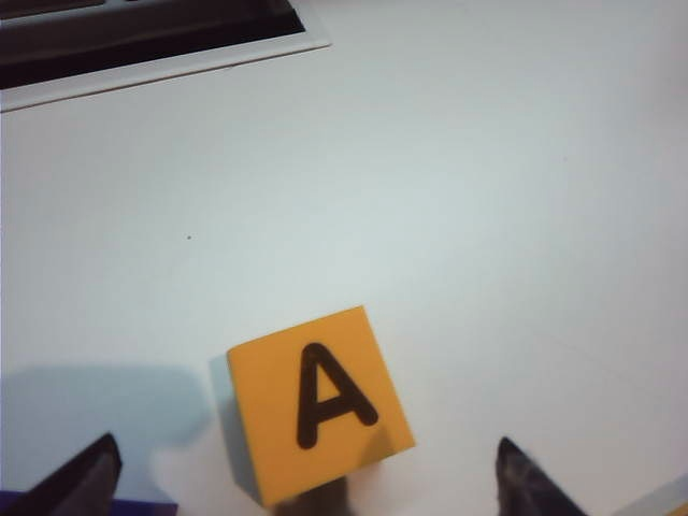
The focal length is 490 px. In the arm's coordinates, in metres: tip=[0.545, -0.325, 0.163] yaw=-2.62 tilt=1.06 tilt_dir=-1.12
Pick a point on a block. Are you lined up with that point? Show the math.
Block: at (319, 403)
Where the gripper would land if lowered vertically: (295, 490)
Error right in the image ≈ 0.006 m
Error up in the image ≈ 0.024 m
Image right, in the arm's axes = (cos(yaw), sin(yaw)) = (cos(-2.62), sin(-2.62)) = (-0.867, -0.498)
Image up, in the arm's axes = (-sin(yaw), cos(yaw)) = (0.498, -0.867)
Move = error right · image right + error up · image up = 0.006 · (-0.867, -0.498) + 0.024 · (0.498, -0.867) = (0.007, -0.024) m
New position = tip + move = (0.545, -0.325) + (0.007, -0.024) = (0.552, -0.349) m
Distance to move = √(0.007² + (-0.024)²) = 0.025 m
Lined up (within 0.02 m)? 0.025 ≥ 0.02, so no
